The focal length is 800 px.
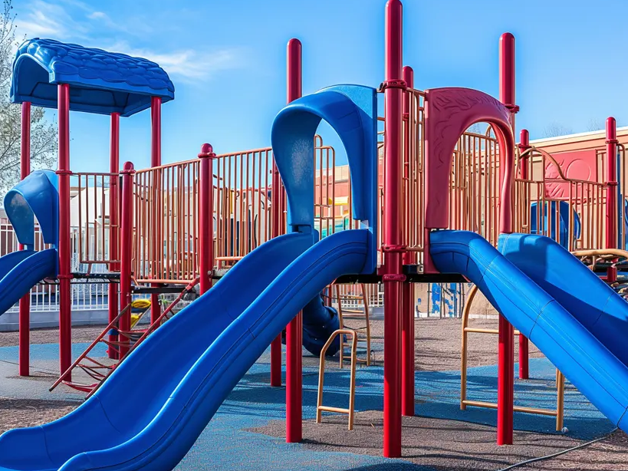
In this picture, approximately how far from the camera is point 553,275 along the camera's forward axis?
623cm

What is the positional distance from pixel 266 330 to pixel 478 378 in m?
6.33

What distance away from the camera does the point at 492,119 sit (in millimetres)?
7066

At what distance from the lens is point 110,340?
1094cm

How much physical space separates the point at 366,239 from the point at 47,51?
650cm

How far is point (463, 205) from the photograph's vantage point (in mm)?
7753

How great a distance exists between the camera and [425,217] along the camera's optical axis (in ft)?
21.8

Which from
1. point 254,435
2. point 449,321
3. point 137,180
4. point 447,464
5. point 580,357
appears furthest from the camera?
point 449,321

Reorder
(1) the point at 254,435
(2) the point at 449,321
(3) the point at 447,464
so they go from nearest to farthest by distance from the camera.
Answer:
(3) the point at 447,464, (1) the point at 254,435, (2) the point at 449,321

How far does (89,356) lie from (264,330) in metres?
8.86

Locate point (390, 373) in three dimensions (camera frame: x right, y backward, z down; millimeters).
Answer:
(586, -6095, 1059)

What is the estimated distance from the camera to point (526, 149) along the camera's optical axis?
27.7ft

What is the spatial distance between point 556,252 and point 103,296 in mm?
17607

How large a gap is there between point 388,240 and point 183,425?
7.51 ft

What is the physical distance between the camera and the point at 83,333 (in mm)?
17662

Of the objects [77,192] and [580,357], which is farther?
[77,192]

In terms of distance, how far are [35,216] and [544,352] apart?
28.3 feet

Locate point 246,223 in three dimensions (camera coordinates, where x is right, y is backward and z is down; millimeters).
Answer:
(-801, -9492, -139)

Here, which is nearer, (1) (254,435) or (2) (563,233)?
(1) (254,435)

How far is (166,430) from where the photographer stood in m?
4.80

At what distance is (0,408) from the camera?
8439 millimetres

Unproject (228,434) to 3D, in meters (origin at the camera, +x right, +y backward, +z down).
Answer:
(-0.77, -7.22, 1.81)

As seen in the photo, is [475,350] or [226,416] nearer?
[226,416]
